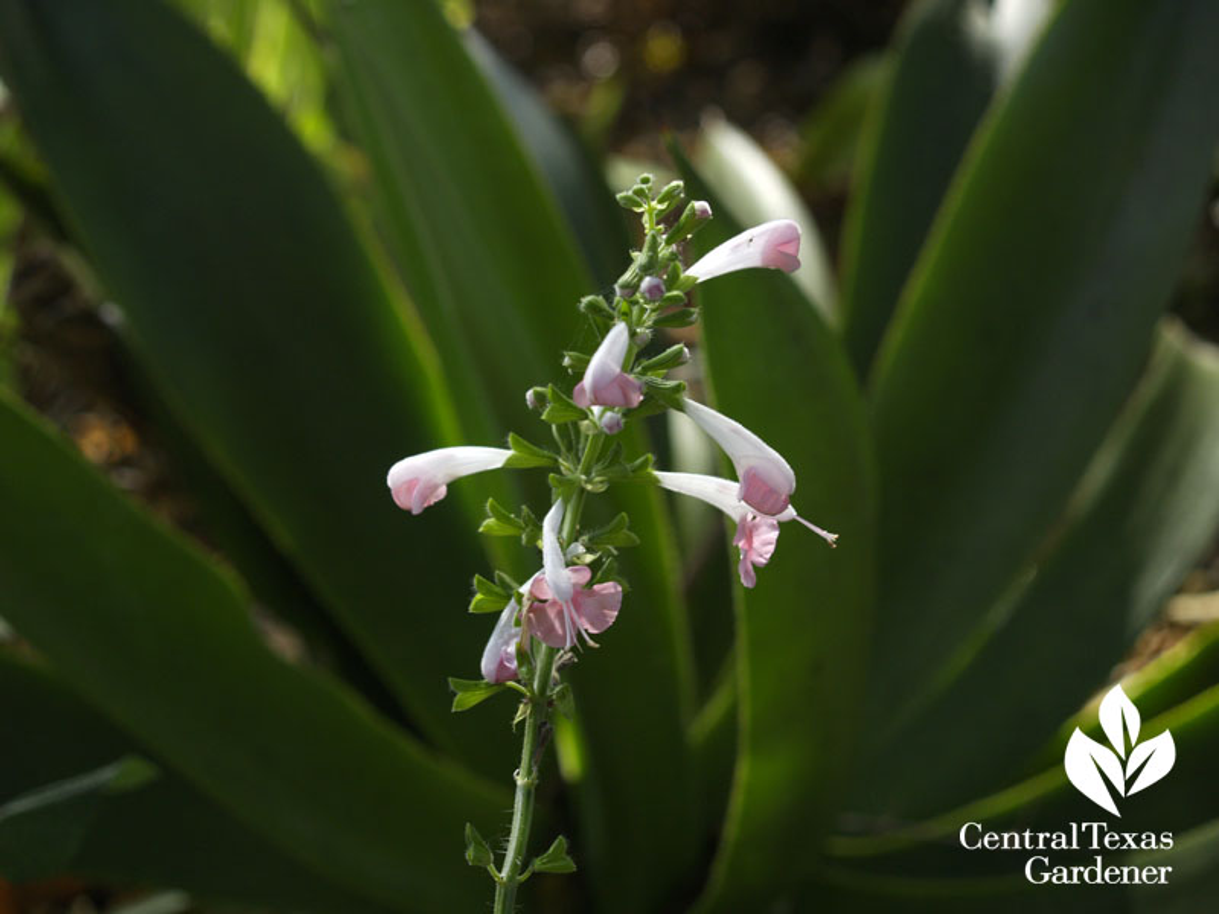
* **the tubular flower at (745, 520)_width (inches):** 0.4
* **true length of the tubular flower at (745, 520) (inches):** 1.2
